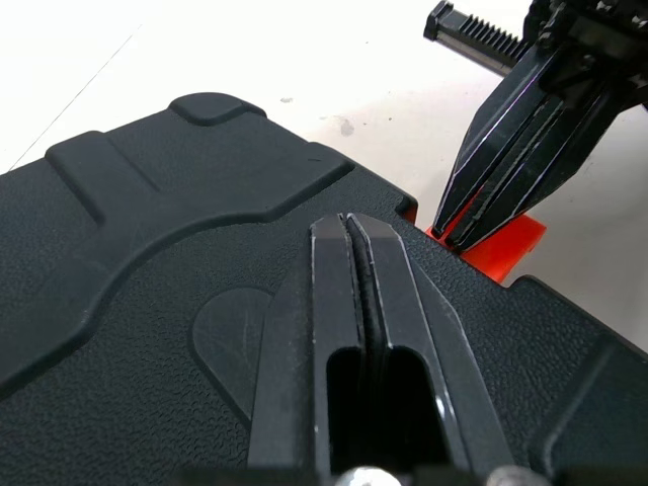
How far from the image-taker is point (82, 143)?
5.55 inches

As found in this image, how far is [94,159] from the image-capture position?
133mm

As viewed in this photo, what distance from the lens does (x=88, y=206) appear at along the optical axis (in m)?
0.118

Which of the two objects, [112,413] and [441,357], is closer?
[441,357]

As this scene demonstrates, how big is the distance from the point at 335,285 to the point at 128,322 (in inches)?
2.18

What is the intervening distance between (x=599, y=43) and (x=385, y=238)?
0.346 ft

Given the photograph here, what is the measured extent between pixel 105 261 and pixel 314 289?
0.066 metres

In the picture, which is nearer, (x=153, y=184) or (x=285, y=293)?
(x=285, y=293)

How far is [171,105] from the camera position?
0.160 metres

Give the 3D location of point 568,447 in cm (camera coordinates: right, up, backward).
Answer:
(4.6, -3.9, -7.5)

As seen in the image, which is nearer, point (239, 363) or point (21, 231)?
point (239, 363)

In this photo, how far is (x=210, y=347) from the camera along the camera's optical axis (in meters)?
0.086

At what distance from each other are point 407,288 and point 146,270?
6.9cm

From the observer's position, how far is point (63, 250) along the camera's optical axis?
10.6 cm

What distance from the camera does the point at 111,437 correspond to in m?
0.075

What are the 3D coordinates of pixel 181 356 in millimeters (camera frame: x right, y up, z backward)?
(-31, -24, -85)

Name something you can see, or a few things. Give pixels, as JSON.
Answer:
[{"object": "orange latch", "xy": [505, 249]}]

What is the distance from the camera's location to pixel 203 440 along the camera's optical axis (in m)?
0.076
